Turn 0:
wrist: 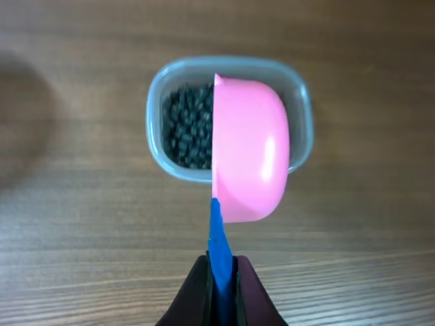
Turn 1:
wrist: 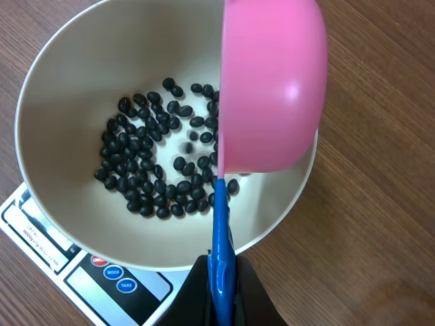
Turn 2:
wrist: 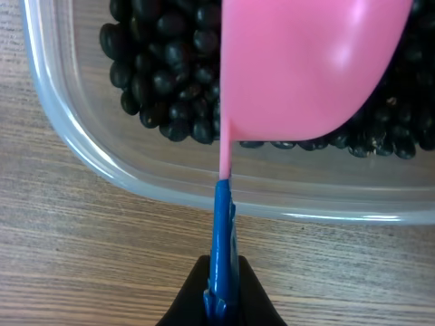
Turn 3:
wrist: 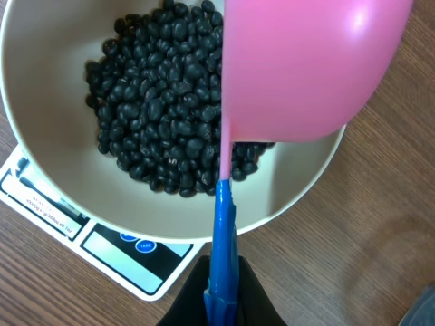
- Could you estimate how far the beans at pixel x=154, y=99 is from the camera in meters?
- Around 0.176 meters.
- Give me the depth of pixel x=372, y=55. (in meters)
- Around 0.071 meters.
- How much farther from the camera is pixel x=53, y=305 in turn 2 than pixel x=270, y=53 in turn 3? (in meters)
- 0.122 meters.
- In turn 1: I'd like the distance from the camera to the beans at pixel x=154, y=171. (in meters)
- Around 0.218 meters.
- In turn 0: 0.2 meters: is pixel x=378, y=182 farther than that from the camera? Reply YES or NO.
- YES.
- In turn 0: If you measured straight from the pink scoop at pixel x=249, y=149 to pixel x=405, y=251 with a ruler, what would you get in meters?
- Around 0.372 meters.
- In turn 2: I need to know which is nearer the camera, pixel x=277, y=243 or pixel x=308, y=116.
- Pixel x=308, y=116.
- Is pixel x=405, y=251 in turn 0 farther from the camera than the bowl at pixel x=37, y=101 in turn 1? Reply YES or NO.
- YES.
